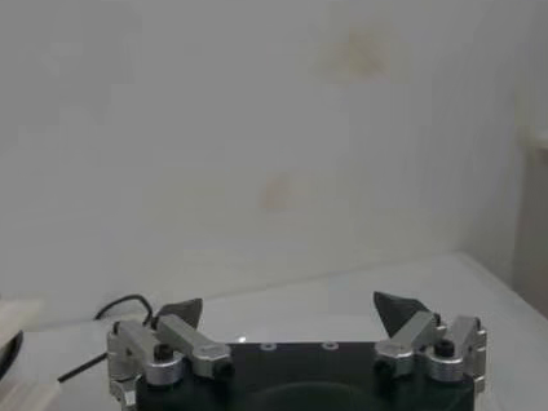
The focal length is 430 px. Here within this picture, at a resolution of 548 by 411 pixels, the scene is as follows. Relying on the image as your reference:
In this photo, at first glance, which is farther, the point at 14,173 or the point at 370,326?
the point at 14,173

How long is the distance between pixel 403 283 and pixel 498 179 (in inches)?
8.32

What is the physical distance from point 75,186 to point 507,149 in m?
0.633

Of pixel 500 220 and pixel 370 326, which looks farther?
pixel 500 220

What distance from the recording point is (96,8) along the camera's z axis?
553 millimetres

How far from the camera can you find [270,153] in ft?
2.009

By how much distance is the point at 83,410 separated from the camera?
1.552 feet

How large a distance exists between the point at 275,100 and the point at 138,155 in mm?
212

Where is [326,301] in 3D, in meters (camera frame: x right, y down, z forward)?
(0.073, 0.134, 0.596)

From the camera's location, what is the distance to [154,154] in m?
0.611

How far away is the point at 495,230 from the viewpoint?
648mm

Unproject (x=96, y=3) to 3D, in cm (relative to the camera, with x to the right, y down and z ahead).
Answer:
(-23.3, -26.5, 55.1)

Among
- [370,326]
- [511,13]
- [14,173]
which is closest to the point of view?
[370,326]

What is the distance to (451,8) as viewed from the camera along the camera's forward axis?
1.832 ft

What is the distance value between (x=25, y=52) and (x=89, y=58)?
8.7cm

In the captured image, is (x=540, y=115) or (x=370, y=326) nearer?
(x=370, y=326)

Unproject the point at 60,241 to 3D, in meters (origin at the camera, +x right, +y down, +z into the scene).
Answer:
(-0.329, 0.055, 0.649)

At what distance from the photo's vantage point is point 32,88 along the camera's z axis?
58.2 centimetres

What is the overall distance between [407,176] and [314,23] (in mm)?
251

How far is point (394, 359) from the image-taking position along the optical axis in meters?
0.145

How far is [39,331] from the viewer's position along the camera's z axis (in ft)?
2.248

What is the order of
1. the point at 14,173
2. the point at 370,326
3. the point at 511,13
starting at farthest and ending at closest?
the point at 14,173 → the point at 511,13 → the point at 370,326

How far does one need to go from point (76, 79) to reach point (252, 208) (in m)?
0.303
